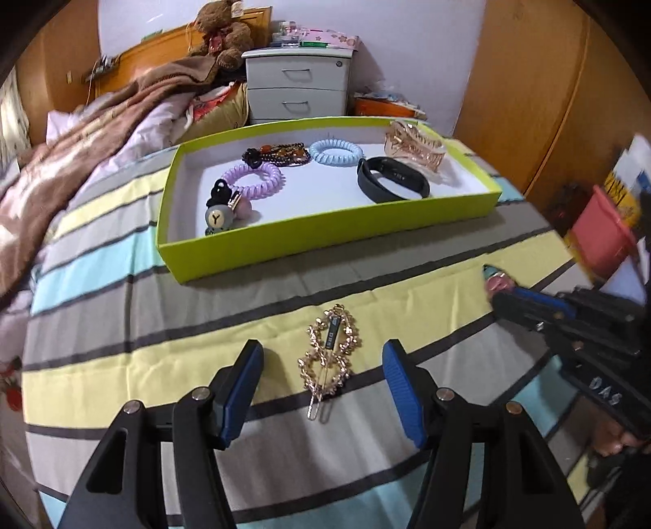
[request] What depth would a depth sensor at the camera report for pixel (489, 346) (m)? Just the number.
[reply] 0.130
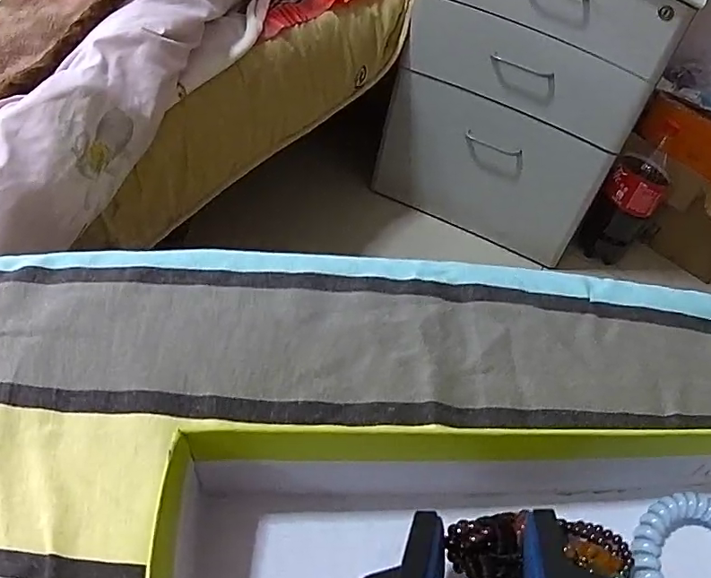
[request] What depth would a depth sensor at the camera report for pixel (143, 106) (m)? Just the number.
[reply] 0.436
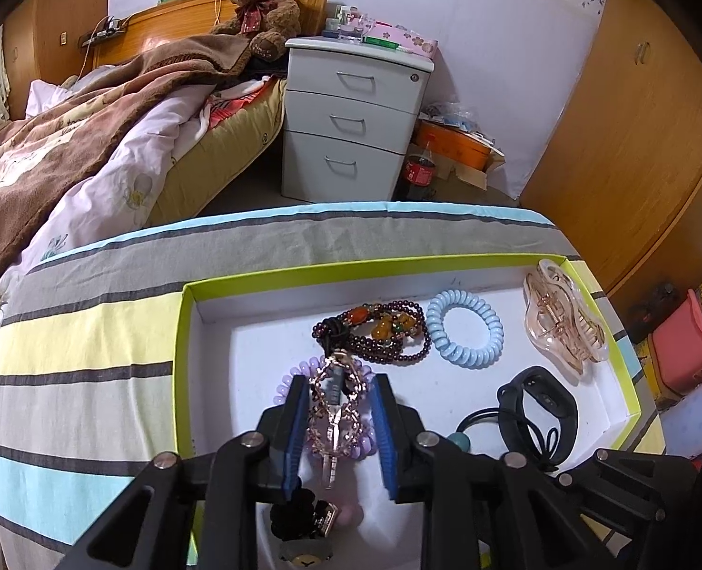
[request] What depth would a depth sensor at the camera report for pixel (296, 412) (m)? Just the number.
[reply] 0.090
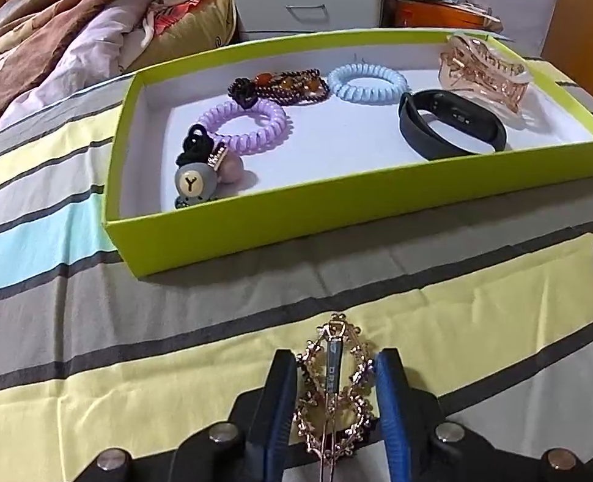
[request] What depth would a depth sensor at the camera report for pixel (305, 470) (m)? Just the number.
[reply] 0.105
